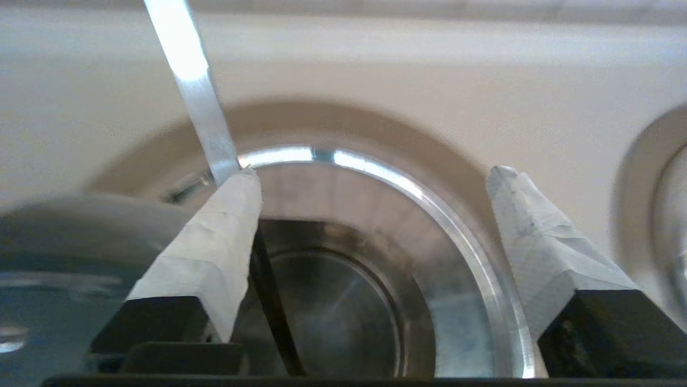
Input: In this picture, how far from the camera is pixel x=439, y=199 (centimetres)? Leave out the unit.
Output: 21.4
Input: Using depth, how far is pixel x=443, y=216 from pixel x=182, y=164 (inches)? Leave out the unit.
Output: 6.5
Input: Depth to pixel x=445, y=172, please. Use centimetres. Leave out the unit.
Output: 22.5
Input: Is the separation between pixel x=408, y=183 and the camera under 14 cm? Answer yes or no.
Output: no
